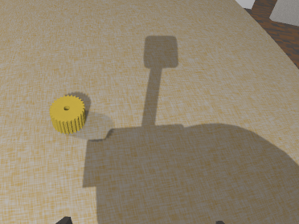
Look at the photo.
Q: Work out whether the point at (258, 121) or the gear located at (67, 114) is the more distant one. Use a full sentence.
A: Between the point at (258, 121) and the gear located at (67, 114), the more distant from the lens is the point at (258, 121).
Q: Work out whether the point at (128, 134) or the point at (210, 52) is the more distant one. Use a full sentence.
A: Between the point at (128, 134) and the point at (210, 52), the more distant from the lens is the point at (210, 52).
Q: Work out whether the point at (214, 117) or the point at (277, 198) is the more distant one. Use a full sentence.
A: Between the point at (214, 117) and the point at (277, 198), the more distant from the lens is the point at (214, 117).
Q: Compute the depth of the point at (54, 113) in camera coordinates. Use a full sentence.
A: Looking through the camera, the point at (54, 113) is about 11.7 in away.
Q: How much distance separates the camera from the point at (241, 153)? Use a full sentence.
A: Measured from the camera, the point at (241, 153) is 12.5 in away.
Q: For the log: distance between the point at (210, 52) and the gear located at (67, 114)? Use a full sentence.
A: The real-world distance between the point at (210, 52) and the gear located at (67, 114) is approximately 11.7 in.
